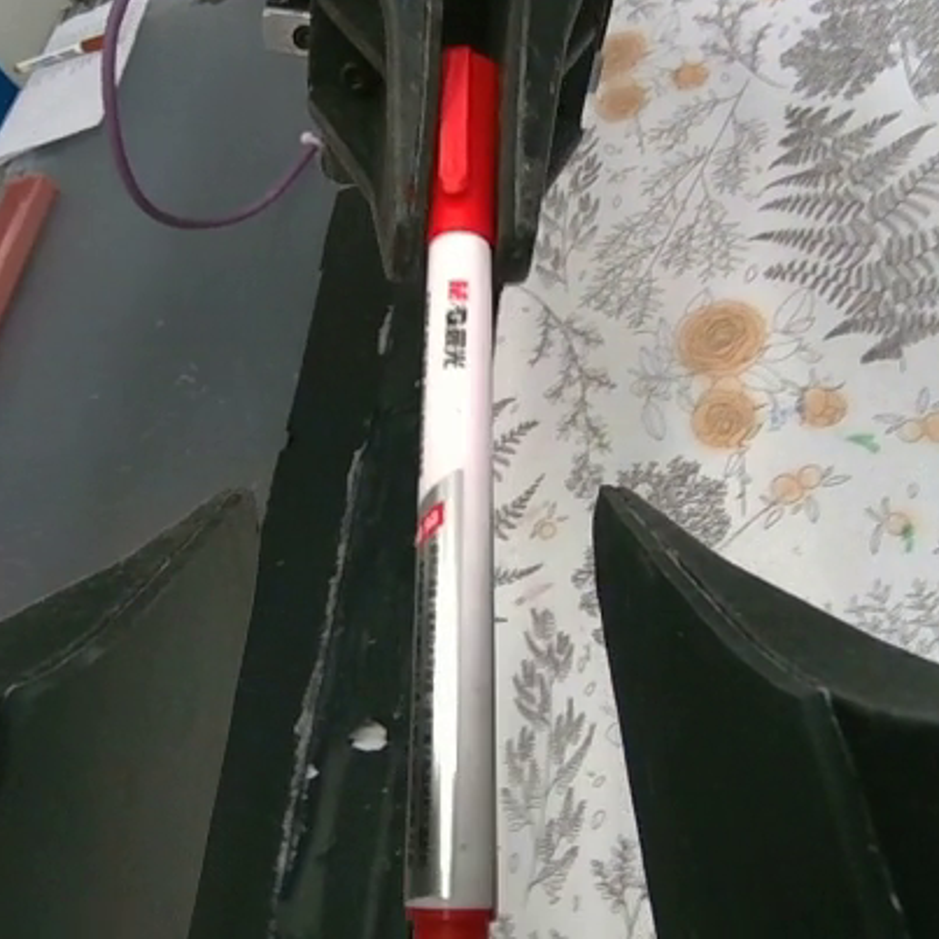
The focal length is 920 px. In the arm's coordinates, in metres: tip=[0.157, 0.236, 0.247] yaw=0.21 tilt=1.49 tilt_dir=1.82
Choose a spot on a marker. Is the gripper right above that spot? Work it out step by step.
Marker: pixel (450, 751)
Going straight down, the gripper lands at: (731, 783)
Offset right in the image ≈ 0.013 m, ignoring height (the point only appears left of the landing spot because of the viewpoint)
Offset up in the image ≈ -0.044 m, ignoring height (the point only appears above the landing spot because of the viewpoint)
Image right, in the arm's axes = (cos(yaw), sin(yaw)) = (cos(0.21), sin(0.21)) = (0.978, 0.208)
Image up, in the arm's axes = (-sin(yaw), cos(yaw)) = (-0.208, 0.978)
Move = offset right · image right + offset up · image up = 0.013 · (0.978, 0.208) + (-0.044) · (-0.208, 0.978) = (0.022, -0.040) m
Goal = tip + move = (0.157, 0.236) + (0.022, -0.040) = (0.179, 0.196) m
Length of the move = √(0.022² + (-0.040)²) = 0.046 m
Lined up (within 0.02 m)? 0.046 ≥ 0.02, so no
